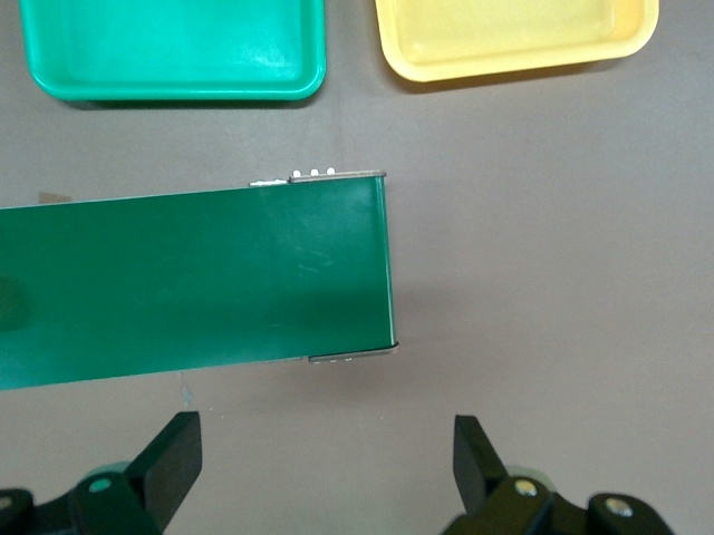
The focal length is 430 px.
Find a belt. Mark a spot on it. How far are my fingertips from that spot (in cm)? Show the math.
Where the fingertips would meet: at (331, 426), depth: about 16.4 cm
Belt: at (190, 283), depth: about 35.8 cm
Ahead = object depth - fingertip depth = 35.8 - 16.4 = 19.4 cm
Right of the fingertips: about -13.0 cm
Down from the fingertips: about -4.8 cm
Straight-line distance = sqrt(ahead^2 + right^2 + down^2) = sqrt(19.4^2 + (-13.0)^2 + (-4.8)^2) = 23.8 cm
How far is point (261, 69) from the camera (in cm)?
40.2
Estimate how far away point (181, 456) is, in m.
0.134
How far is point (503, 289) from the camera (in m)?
0.455
